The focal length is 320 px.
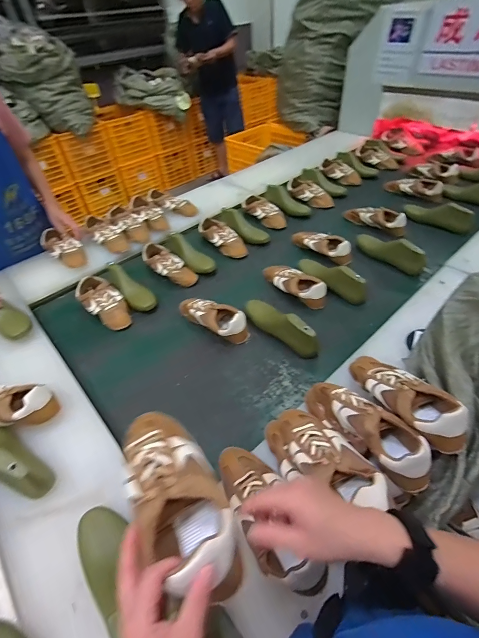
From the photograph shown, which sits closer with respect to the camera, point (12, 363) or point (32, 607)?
point (32, 607)

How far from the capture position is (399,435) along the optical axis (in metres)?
0.56

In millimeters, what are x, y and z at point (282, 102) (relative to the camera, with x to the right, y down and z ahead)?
(294, -1484, 2185)

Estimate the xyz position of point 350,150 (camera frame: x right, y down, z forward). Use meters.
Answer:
(0.575, -0.868, 1.643)

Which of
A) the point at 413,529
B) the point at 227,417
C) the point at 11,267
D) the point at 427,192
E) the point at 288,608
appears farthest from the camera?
the point at 427,192

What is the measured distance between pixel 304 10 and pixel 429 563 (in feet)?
8.12

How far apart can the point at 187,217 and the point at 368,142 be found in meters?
1.14

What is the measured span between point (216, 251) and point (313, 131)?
1.48 meters

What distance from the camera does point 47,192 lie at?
1.16 meters

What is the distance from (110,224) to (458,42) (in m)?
1.74

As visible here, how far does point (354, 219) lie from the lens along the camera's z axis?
125.1 centimetres

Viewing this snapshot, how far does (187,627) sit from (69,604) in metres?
0.35

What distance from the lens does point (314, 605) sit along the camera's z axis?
0.45 metres

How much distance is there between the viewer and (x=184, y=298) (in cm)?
102.5

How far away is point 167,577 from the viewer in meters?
0.28

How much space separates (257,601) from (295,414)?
27.4 centimetres

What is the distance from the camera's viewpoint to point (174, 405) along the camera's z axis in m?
0.76

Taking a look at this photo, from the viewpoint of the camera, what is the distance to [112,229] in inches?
46.92

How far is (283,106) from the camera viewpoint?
2193 millimetres

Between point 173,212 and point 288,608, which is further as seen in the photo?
point 173,212

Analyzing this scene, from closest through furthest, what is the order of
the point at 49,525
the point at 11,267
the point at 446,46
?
1. the point at 49,525
2. the point at 11,267
3. the point at 446,46

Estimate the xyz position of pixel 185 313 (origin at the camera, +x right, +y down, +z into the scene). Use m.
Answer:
(-0.160, -0.017, 0.938)

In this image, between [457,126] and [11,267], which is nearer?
[11,267]
